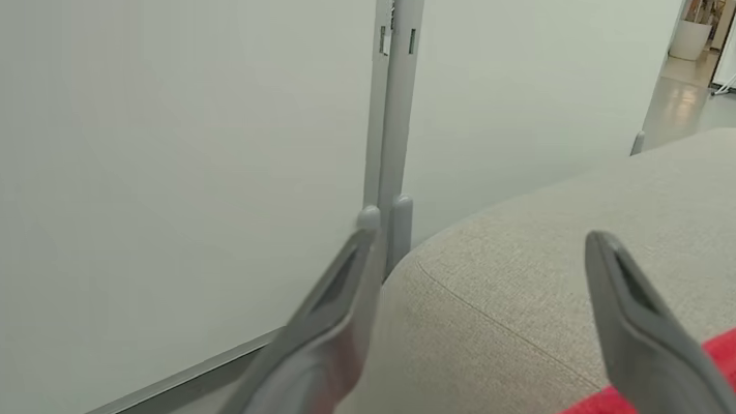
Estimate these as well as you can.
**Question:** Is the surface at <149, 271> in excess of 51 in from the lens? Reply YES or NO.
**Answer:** NO

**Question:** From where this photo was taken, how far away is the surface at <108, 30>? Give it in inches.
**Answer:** 19.4 in

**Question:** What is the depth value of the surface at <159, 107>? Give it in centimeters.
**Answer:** 54.6 cm

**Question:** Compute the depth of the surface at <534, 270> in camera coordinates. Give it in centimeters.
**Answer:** 44.0 cm

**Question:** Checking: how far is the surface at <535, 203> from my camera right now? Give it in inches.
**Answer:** 22.4 in

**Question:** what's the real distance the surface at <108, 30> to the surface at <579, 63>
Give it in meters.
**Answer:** 0.849 m

